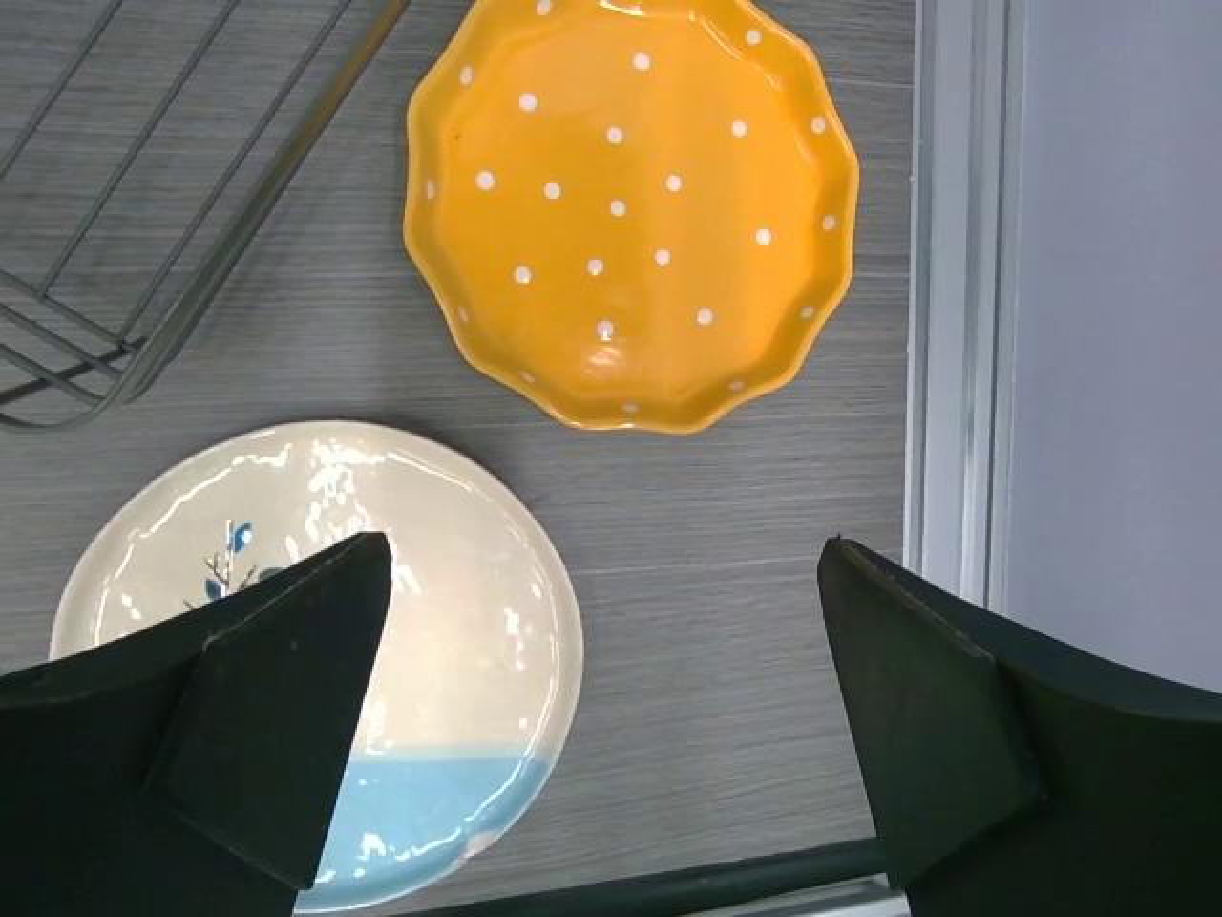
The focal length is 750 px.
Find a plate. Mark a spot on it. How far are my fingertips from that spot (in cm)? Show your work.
Where the fingertips would meet: pixel (599, 548), depth: about 14.9 cm
Plate: pixel (634, 170), depth: about 32.2 cm
Forward = object depth - fingertip depth = 32.2 - 14.9 = 17.3 cm
Right of the fingertips: about 1.2 cm
Down from the fingertips: about -14.2 cm
Straight-line distance = sqrt(forward^2 + right^2 + down^2) = sqrt(17.3^2 + 1.2^2 + (-14.2)^2) = 22.4 cm
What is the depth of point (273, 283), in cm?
30.2
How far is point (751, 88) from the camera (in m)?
0.330
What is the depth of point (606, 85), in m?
0.315
